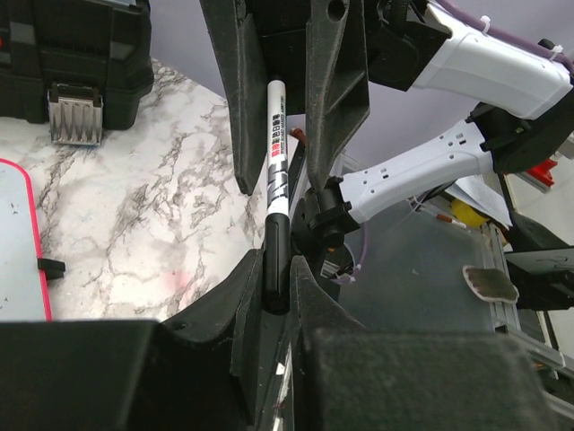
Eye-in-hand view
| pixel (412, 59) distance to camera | 0.284 m |
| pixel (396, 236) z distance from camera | 0.762 m |
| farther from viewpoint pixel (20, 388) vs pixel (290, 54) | pixel (290, 54) |
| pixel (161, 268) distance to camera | 0.492 m |
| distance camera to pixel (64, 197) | 0.483 m |
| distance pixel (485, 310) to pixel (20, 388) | 0.879 m |
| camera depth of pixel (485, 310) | 0.762 m |
